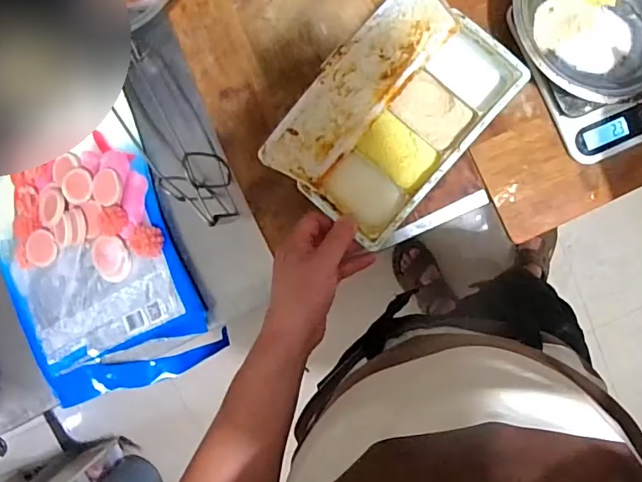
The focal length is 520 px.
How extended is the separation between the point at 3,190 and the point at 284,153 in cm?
46.2

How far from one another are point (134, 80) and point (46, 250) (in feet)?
0.799

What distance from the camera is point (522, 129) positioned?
0.467 meters

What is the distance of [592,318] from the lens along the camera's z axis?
1188 mm

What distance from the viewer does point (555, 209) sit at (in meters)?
0.472

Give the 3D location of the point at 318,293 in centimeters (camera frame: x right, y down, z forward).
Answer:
(-0.3, 4.3, 42.4)

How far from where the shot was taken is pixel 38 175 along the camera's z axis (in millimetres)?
607

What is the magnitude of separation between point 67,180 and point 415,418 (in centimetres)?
50.9

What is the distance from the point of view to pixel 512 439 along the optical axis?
281mm

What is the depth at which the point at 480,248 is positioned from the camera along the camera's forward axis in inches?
49.51

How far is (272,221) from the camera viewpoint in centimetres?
53.1

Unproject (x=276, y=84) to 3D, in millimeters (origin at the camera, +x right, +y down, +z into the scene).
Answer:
(-51, -159, 515)

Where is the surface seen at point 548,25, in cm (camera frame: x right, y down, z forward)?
(20.3, -20.7, 41.9)

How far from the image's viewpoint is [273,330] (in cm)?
41.3

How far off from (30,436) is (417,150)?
71.41 inches

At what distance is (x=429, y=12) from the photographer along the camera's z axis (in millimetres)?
404
